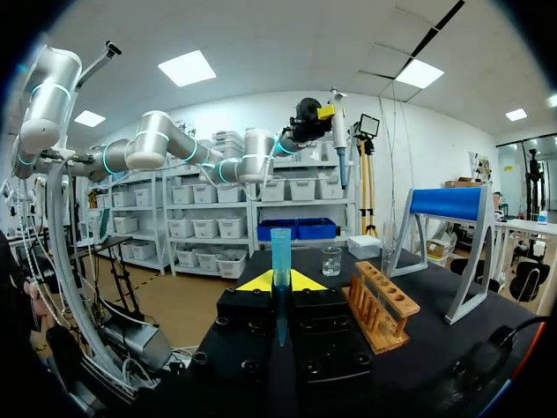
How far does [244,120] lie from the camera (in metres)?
2.506

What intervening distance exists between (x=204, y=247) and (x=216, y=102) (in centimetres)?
223.5

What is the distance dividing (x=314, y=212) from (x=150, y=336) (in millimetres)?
2305

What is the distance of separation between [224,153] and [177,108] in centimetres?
169.4

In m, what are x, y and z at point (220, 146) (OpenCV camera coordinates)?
(-0.672, -0.715, 2.000)

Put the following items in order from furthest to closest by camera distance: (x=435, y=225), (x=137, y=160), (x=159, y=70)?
(x=435, y=225) → (x=159, y=70) → (x=137, y=160)

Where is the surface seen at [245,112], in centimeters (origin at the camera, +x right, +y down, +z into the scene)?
(-50.5, -144.4, 249.9)

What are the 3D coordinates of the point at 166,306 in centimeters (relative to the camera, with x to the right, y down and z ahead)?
(-111.1, 96.6, 140.3)

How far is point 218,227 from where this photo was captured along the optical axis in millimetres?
2222

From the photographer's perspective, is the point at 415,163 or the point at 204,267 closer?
the point at 204,267

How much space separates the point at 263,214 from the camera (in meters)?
2.551

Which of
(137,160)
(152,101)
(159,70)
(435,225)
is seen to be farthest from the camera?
(435,225)

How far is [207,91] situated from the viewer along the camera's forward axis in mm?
2247

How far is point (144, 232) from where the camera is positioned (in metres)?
2.481

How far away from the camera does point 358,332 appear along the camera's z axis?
271 mm

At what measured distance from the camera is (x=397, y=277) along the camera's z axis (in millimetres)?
458

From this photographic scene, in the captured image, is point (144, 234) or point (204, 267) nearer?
point (204, 267)

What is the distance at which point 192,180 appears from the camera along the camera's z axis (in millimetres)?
2527

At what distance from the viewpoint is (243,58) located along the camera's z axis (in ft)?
5.349

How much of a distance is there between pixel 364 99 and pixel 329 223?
2088mm

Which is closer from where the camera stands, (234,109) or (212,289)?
(212,289)

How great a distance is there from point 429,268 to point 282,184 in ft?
5.304

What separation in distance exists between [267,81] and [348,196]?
1946mm
